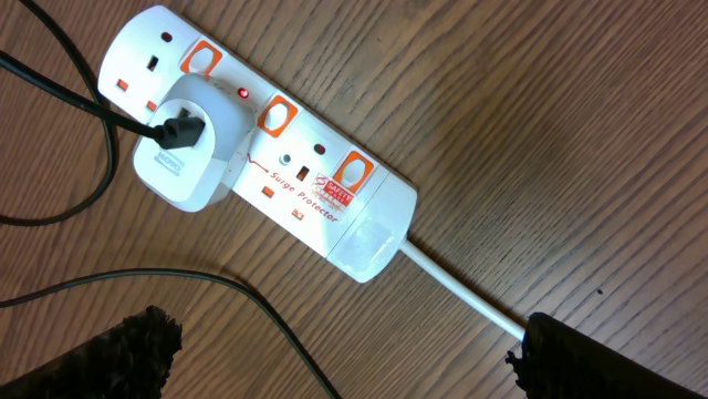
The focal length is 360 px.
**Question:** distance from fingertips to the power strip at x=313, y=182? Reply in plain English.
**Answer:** The Euclidean distance from the gripper fingertips to the power strip at x=313, y=182 is 12.4 centimeters.

